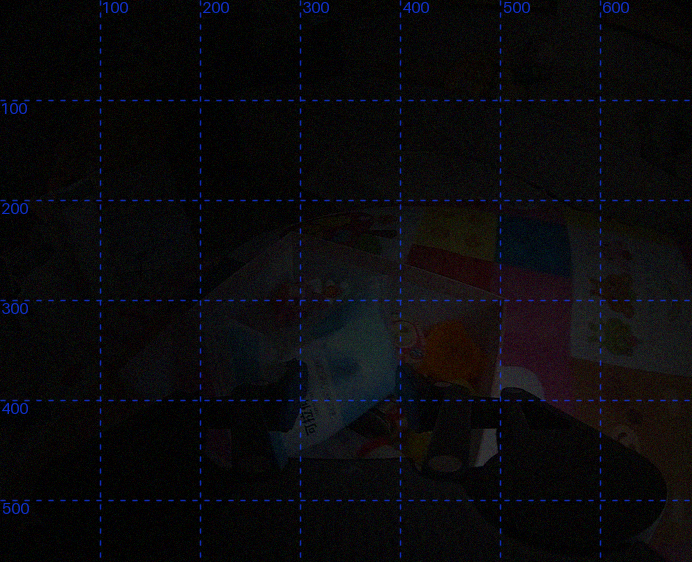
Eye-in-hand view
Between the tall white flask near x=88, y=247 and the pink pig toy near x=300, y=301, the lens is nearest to the pink pig toy.
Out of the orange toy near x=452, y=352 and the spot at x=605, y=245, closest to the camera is the orange toy near x=452, y=352.
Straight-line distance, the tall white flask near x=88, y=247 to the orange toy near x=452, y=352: 1.7 ft.
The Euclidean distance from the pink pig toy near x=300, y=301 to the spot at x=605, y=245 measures 1.3 ft.
